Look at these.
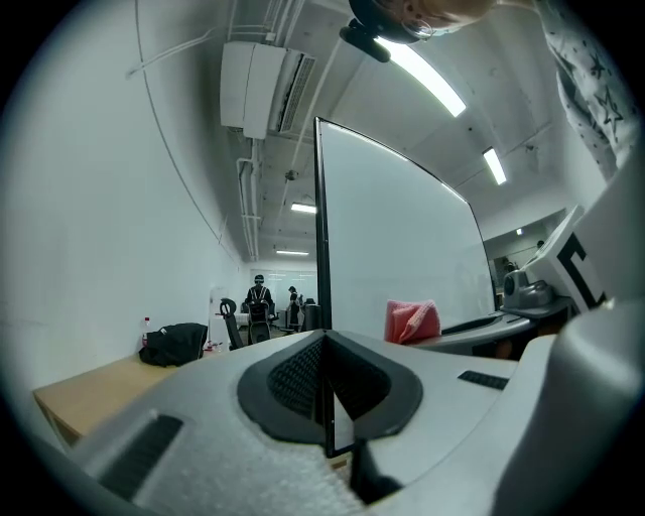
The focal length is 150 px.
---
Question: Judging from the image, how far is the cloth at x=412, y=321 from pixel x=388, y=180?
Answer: Around 457 millimeters.

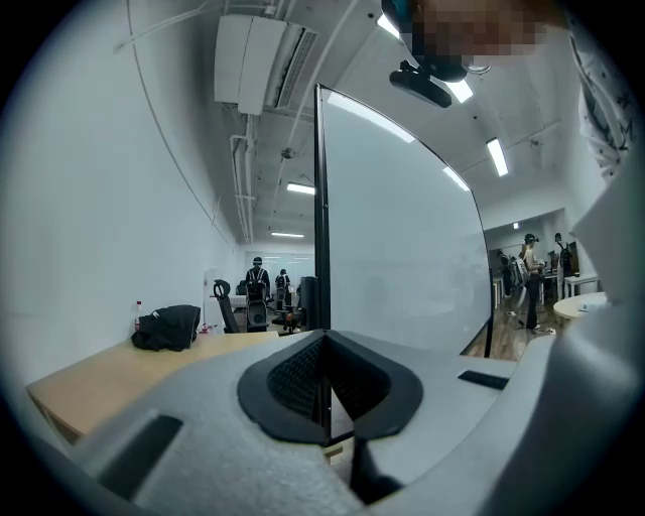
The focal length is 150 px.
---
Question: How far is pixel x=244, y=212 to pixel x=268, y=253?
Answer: My estimate is 1208 millimeters.

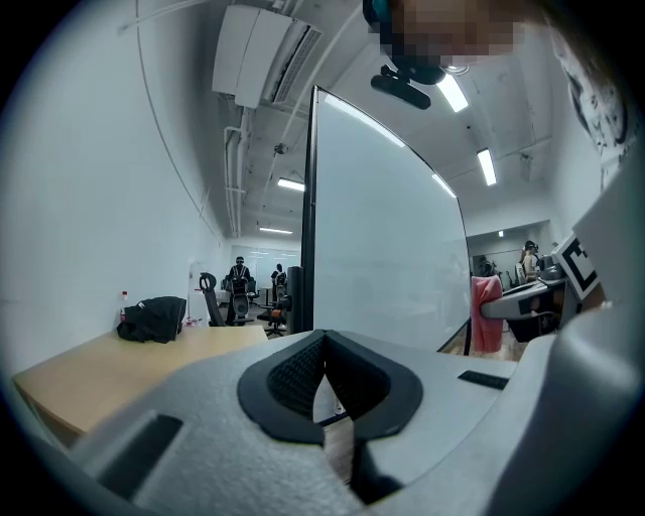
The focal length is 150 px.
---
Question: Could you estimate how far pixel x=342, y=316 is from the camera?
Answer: Estimated at 260 millimeters.

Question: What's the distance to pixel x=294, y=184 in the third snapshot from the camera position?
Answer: 2716 millimeters, roughly.

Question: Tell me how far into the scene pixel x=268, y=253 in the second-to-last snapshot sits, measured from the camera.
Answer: Maybe 3852 millimeters.

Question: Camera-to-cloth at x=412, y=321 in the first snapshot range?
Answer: Close to 103 millimeters.

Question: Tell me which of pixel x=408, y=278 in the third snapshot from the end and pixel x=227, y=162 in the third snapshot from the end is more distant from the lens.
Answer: Pixel x=227, y=162 in the third snapshot from the end is further away.

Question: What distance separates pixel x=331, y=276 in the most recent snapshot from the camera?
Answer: 262 millimeters from the camera.

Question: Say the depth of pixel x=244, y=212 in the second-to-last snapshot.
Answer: 3212 millimeters from the camera.

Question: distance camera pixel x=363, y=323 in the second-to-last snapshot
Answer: Its depth is about 232 millimeters.

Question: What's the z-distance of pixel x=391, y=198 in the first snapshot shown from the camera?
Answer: It's about 408 millimeters away.

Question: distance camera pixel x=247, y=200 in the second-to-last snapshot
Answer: Approximately 2809 millimeters.

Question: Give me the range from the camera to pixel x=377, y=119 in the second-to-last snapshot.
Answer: Close to 389 millimeters.

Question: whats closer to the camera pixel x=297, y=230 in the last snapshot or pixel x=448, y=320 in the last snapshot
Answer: Pixel x=448, y=320 in the last snapshot sits closer.

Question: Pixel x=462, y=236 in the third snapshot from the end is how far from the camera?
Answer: Depth: 583 millimeters.

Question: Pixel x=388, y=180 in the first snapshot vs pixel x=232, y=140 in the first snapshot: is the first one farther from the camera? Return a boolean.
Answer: False

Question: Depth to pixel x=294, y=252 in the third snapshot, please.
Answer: Roughly 4149 millimeters.

